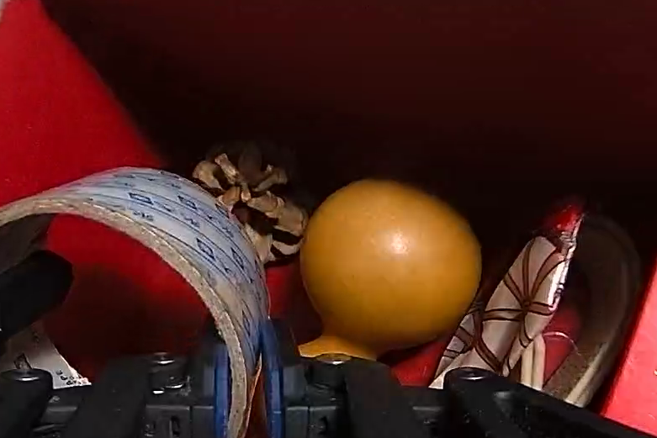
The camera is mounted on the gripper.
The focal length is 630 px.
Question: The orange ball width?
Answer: 2.2 inches

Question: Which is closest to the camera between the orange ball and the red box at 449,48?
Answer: the red box

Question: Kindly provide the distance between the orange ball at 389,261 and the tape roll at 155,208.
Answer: 3.0 inches

